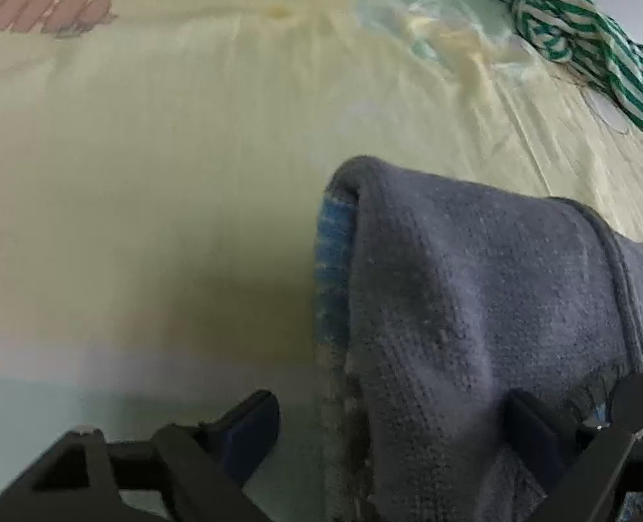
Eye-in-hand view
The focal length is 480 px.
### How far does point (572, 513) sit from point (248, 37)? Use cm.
29.1 cm.

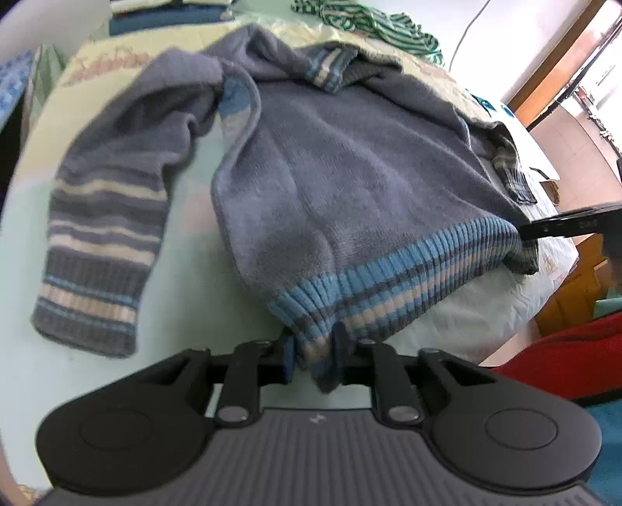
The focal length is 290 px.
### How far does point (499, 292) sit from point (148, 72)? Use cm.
37.4 cm.

